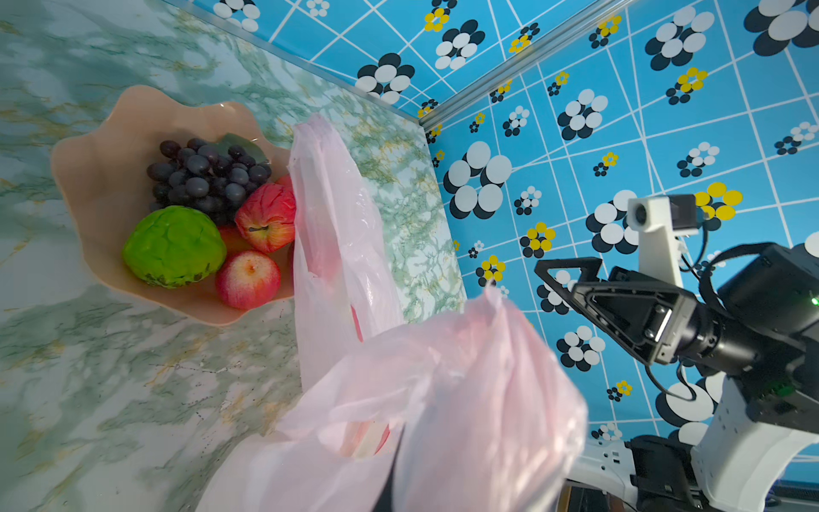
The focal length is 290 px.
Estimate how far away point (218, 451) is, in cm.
31.3
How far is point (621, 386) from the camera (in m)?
0.701
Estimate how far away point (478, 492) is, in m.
0.077
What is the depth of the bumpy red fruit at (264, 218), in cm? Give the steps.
Real size ≈ 7.1 cm
Edges: (264, 251), (266, 184)
Size in the image = sqrt((266 - 264)^2 + (251 - 184)^2) = 67 px
Depth = focal length * real size / size in the image = 290 * 7.1 / 67 = 30.7 cm
